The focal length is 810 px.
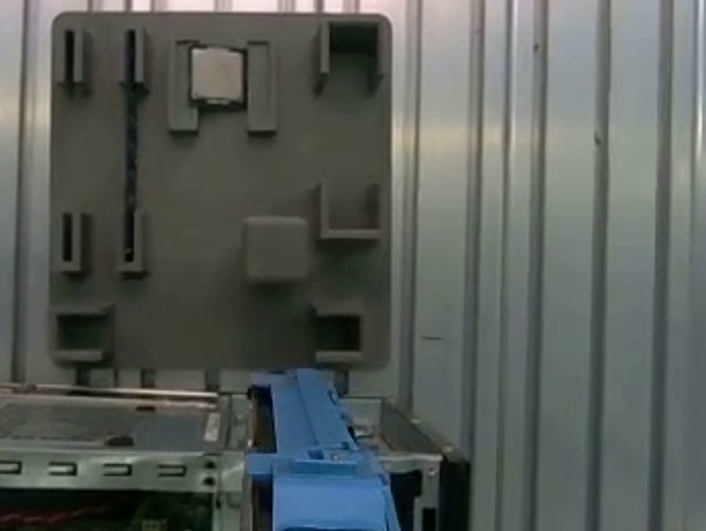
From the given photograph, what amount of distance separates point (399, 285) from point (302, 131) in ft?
0.37

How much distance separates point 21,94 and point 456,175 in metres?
0.28

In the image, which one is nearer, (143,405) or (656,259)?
(143,405)

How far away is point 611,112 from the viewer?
52.6 centimetres

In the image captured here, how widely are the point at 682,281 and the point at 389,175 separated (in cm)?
19.7

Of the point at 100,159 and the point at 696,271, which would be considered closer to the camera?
the point at 100,159

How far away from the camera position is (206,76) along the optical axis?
47.4 cm

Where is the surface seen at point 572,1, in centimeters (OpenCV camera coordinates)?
(13.7, -16.6, 52.4)

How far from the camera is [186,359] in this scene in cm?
48.1

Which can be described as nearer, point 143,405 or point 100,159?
point 143,405

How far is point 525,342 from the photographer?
1.694ft

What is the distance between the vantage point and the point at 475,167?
51.8cm

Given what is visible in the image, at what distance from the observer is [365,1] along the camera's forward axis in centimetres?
50.6

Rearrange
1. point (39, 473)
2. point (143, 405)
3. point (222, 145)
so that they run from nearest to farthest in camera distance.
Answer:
point (39, 473) → point (143, 405) → point (222, 145)

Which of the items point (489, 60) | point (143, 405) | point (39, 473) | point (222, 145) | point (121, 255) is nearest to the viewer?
point (39, 473)

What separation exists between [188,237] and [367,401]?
14.8 cm

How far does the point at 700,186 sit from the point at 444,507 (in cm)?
30.5

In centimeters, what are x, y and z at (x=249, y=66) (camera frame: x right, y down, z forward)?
(-6.3, -12.0, 48.0)

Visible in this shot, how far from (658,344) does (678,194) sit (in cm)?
9.5

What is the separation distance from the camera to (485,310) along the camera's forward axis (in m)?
0.51

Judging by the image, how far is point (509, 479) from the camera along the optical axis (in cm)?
51.4

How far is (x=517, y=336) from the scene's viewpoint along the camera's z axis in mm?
516

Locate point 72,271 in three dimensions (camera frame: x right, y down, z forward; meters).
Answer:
(-0.164, 0.004, 0.457)
